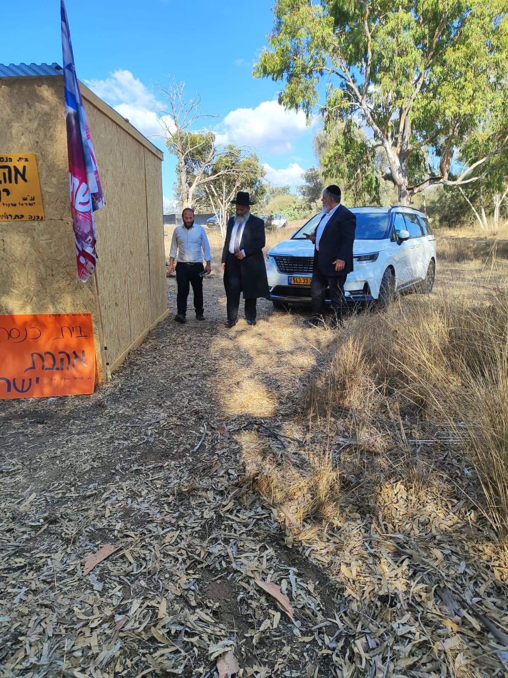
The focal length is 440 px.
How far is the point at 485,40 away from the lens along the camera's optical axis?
14.4 metres

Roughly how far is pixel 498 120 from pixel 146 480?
17.8 meters

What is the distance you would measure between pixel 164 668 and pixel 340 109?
62.6ft

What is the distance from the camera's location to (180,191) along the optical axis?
35062 millimetres

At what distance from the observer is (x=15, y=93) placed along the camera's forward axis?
12.9 ft

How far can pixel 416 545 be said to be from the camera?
2246 mm

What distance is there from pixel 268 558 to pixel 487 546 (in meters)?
1.09

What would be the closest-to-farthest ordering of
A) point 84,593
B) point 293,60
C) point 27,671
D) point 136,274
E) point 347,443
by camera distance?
point 27,671 → point 84,593 → point 347,443 → point 136,274 → point 293,60

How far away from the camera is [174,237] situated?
6.86 metres

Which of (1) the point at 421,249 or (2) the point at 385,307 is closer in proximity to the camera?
(2) the point at 385,307

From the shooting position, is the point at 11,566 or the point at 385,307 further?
the point at 385,307

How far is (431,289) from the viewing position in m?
7.30

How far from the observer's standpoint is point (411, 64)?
1471 centimetres

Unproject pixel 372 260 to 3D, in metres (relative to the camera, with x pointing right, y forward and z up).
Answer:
(1.88, 7.00, 1.24)

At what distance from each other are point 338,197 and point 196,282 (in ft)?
8.29

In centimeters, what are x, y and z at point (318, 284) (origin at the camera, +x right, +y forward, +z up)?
(93, 639, 78)

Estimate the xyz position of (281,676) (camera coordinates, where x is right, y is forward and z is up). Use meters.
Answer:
(0.10, 1.65, -1.26)

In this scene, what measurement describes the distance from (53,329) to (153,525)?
8.76ft

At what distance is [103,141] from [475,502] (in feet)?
14.8

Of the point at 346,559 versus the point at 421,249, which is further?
the point at 421,249

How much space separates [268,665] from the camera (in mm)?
1688

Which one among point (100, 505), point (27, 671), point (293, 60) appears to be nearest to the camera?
point (27, 671)

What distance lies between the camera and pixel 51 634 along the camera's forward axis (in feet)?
5.85
